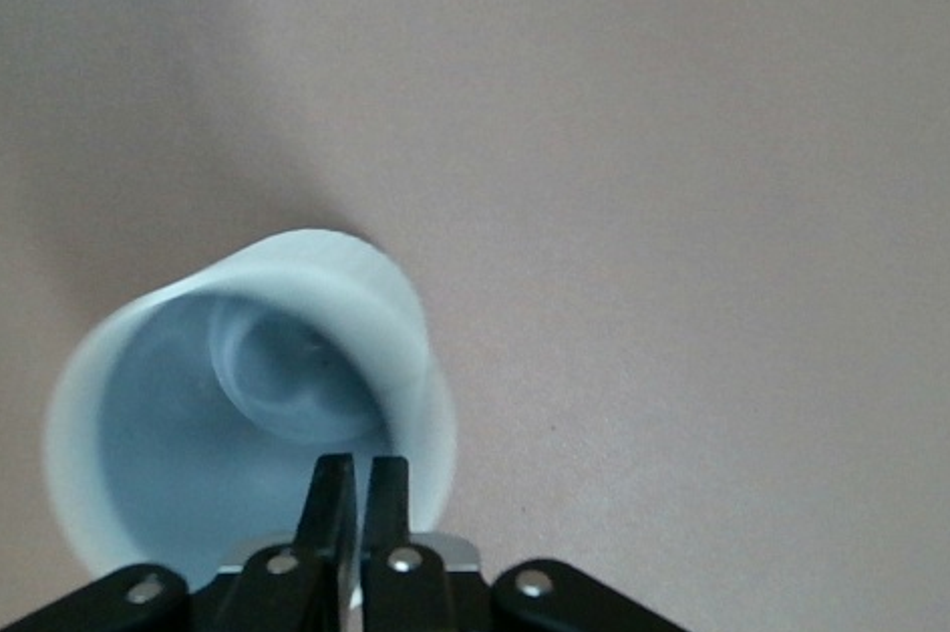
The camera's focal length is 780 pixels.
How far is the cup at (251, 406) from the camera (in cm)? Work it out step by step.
True size: about 11.9 cm
Opposite edges: (46, 457), (437, 362)
Apparent size = sqrt((437 - 46)^2 + (457 - 362)^2) = 402 px
Distance = focal length * true size / apparent size = 780 * 11.9 / 402 = 23.1 cm
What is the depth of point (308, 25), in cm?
26.4
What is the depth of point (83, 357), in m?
0.216
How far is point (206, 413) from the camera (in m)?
0.237
